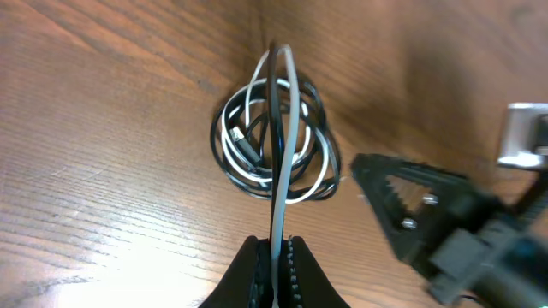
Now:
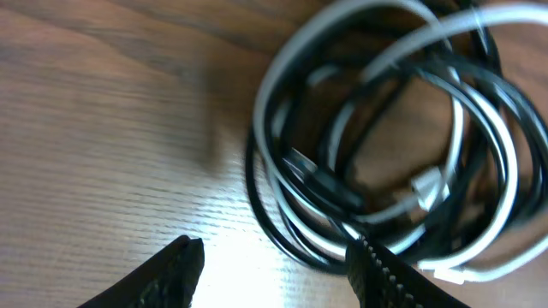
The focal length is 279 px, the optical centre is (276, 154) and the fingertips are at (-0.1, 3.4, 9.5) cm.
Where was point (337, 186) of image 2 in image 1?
[253, 151]
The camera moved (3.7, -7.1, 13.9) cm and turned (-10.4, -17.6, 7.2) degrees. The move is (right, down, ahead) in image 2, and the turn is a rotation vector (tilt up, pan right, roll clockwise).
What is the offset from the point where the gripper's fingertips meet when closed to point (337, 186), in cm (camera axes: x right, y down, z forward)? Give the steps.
In image 1: (253, 151)
Lens distortion: small
With the camera's turn undone = (253, 151) rotated by (10.4, 17.6, -7.2) degrees = (337, 96)
Parallax in y = 96 − 186 = -90 px
Pixels from centre = 96 − 154 = -58 px
Depth = (focal length × move down − pixels from centre × move ahead) ÷ parallax = (279 × (-7.1) − (-58) × 13.9) ÷ (-90) = (-1980.9 − (-806.2)) ÷ (-90) = -1174.7 ÷ (-90) = 13.1 cm
Right of the camera = (x − centre x) × depth ÷ focal length = (337 − 276) × 13.1 ÷ 279 = 2.9 cm
Down from the camera = (y − centre y) × depth ÷ focal length = (186 − 154) × 13.1 ÷ 279 = 1.5 cm
Offset = (right, down, depth) − fingertips = (2.9, 1.5, 13.1) − (-0.1, 3.4, 9.5) = (3.0, -1.9, 3.6) cm
Between the fingers? no
